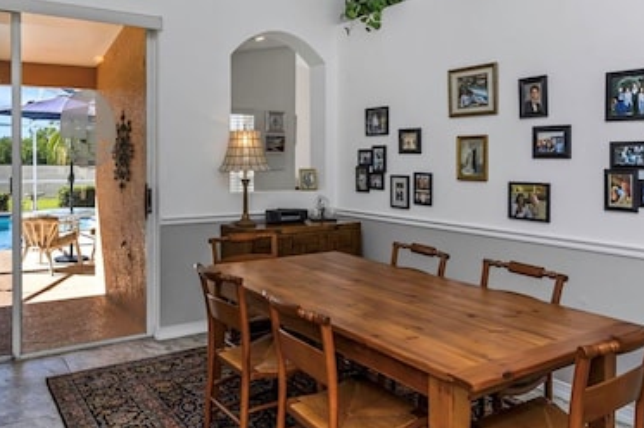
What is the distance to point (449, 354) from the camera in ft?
5.86

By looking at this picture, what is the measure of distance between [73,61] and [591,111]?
11.3ft

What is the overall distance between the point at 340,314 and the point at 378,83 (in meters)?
2.84

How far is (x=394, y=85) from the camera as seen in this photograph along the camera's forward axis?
14.8ft

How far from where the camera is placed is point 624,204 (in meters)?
3.07

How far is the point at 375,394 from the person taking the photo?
2280 millimetres

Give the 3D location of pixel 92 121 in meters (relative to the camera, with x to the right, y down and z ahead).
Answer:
(-1.67, -0.68, 4.26)

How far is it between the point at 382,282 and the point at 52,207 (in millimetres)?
2600

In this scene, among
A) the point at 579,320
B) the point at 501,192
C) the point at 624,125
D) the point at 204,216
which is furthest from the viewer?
the point at 204,216

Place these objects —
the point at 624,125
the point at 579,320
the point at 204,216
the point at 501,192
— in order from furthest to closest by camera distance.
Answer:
1. the point at 204,216
2. the point at 501,192
3. the point at 624,125
4. the point at 579,320

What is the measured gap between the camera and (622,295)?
10.3ft

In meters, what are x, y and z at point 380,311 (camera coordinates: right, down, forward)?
(0.22, 0.37, 2.27)

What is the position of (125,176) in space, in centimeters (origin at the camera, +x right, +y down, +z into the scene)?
(-149, -29, 445)

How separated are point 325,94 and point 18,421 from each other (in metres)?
3.33

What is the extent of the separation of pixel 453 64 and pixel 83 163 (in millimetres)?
2718

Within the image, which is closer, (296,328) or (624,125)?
(296,328)

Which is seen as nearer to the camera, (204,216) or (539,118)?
(539,118)

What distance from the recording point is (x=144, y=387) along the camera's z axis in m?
3.50

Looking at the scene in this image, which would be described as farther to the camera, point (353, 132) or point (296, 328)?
point (353, 132)

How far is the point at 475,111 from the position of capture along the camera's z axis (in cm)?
383

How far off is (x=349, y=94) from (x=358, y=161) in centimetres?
58

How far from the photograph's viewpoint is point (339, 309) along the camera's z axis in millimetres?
2302

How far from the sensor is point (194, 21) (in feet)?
14.3
